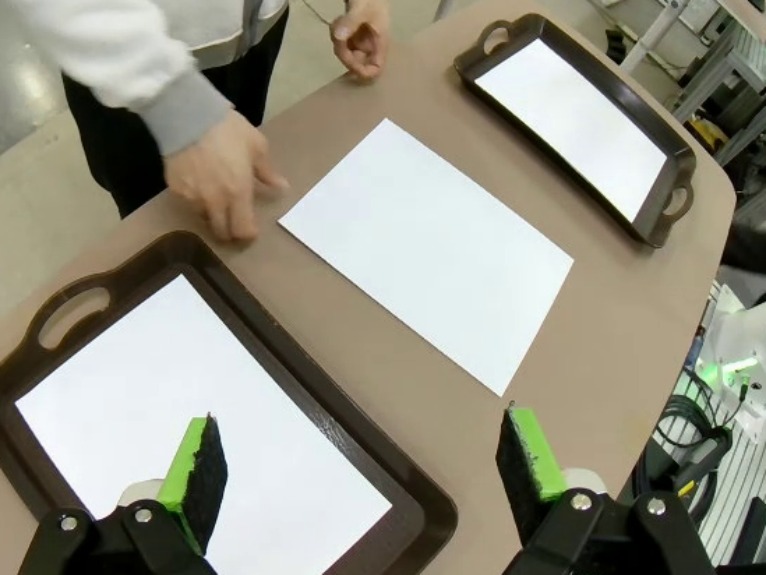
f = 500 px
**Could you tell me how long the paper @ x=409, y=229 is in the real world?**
29.5 centimetres.

